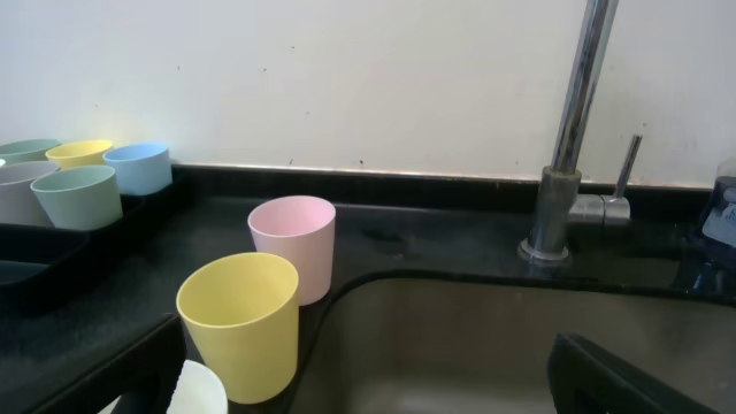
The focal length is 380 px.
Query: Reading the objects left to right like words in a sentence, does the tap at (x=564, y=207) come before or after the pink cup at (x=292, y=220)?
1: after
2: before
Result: 1
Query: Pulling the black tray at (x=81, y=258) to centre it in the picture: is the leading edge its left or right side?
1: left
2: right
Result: 2
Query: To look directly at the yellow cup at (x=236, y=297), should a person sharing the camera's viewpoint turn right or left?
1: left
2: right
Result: 1
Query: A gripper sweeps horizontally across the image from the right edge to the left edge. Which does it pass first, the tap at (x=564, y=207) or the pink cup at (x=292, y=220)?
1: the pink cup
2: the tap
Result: 2
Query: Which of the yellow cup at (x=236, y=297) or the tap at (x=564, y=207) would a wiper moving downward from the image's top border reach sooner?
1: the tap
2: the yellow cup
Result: 1
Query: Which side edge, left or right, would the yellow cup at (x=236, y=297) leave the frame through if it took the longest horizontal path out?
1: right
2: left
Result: 1
